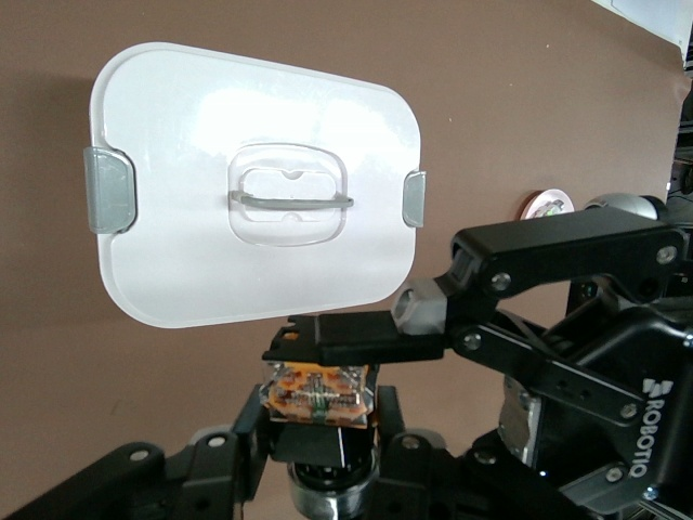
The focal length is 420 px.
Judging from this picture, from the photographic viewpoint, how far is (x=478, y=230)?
0.473ft

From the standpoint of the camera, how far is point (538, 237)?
5.28 inches

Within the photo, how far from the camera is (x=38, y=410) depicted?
0.449 meters

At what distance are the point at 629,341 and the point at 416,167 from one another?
364 mm

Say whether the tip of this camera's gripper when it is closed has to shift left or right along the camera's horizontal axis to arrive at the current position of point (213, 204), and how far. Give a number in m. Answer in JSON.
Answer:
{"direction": "left", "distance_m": 0.107}

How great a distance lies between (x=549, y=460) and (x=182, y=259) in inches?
12.13

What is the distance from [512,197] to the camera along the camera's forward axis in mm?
797

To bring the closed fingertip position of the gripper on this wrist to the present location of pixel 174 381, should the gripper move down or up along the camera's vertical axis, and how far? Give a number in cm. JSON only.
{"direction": "down", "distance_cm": 8.3}

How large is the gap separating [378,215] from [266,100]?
165mm

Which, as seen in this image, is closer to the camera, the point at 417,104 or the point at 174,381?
the point at 174,381

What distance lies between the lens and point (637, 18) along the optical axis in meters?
0.907

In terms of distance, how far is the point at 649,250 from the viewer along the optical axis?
129mm

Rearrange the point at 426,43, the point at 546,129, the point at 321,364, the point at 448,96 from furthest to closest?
the point at 546,129, the point at 448,96, the point at 426,43, the point at 321,364

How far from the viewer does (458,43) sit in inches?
26.20

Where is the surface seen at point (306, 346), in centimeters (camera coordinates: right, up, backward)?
(-1.3, -2.5, -13.1)

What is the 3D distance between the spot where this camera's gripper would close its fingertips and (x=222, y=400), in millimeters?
438

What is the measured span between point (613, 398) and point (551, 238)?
0.181ft

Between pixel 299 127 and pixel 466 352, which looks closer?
pixel 466 352

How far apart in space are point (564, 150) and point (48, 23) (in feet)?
2.831

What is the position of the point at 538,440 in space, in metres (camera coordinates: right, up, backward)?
(0.064, -0.060, -0.142)

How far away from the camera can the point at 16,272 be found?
0.419 m

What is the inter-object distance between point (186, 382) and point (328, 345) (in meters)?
0.464

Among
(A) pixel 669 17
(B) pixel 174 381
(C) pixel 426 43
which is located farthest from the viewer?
(A) pixel 669 17

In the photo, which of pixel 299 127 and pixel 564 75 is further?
pixel 564 75

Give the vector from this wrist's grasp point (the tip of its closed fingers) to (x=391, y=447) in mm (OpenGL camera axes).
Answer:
(22, 12, 49)

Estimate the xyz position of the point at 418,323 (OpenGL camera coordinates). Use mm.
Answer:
(22, -19, -135)

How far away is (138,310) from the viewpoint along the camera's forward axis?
1.133 ft
